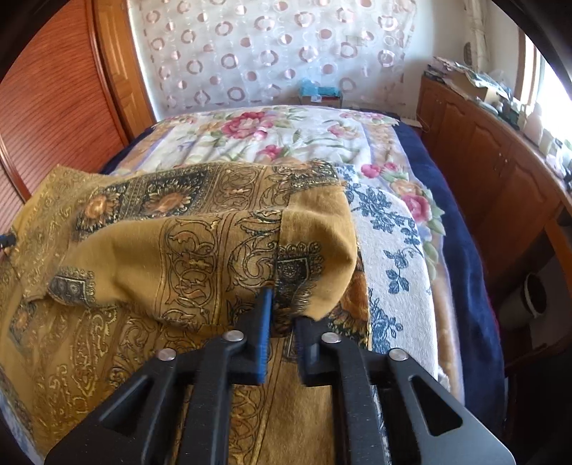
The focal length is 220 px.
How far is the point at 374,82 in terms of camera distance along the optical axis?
4.282 ft

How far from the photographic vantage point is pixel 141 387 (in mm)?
48

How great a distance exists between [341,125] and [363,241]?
0.91 m

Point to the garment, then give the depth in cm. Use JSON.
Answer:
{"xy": [200, 250], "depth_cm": 12.4}

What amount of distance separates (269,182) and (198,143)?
2.809 feet

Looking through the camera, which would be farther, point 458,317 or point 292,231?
point 458,317

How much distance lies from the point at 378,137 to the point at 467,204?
72.0 centimetres

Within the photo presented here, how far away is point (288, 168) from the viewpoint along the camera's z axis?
183 millimetres

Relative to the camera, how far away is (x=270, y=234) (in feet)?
0.40

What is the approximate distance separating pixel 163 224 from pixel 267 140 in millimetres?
772

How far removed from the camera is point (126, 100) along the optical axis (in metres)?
1.31

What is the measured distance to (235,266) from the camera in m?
0.12

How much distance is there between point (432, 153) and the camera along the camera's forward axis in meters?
1.30

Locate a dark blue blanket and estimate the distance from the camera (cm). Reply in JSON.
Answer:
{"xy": [461, 250], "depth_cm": 42.3}

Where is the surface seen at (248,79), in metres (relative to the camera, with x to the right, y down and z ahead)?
(-0.256, -1.292, 1.465)

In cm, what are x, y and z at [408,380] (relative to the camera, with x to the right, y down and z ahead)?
(4.1, 4.6, 5.0)

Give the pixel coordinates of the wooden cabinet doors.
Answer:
(501, 172)

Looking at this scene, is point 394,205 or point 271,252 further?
point 394,205

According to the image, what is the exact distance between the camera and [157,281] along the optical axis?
4.97 inches
